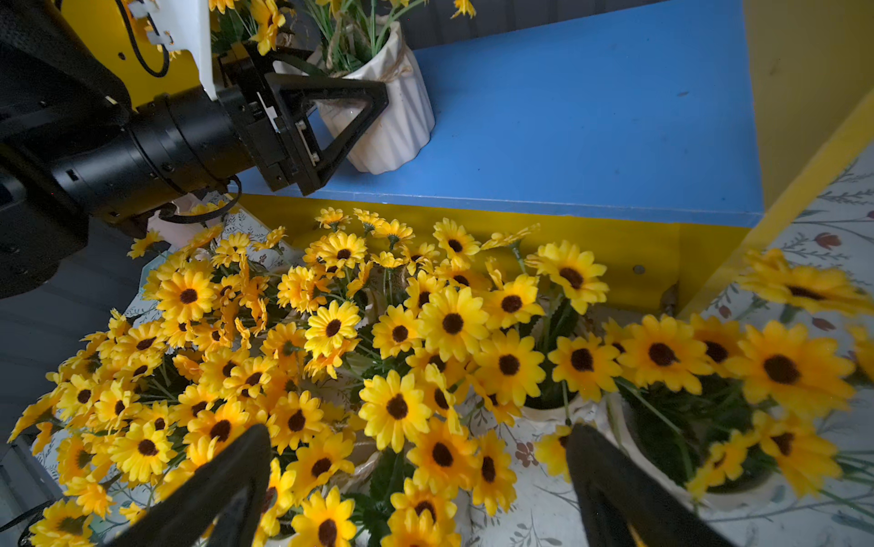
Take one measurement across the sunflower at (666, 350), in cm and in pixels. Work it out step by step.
True span ≈ 3.0 cm
Opposite edges: (663, 381), (671, 318)
Span in the image = sqrt((671 - 663)^2 + (381 - 318)^2) = 64 px
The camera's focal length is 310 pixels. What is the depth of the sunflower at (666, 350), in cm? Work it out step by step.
Depth = focal length * true span / span in the image = 310 * 3.0 / 64 = 14.5 cm
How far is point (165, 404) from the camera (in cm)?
24.6
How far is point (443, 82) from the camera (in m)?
0.309
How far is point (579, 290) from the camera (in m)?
0.159
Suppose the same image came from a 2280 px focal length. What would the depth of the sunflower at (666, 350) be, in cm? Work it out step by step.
Depth = focal length * true span / span in the image = 2280 * 3.0 / 64 = 106.9 cm
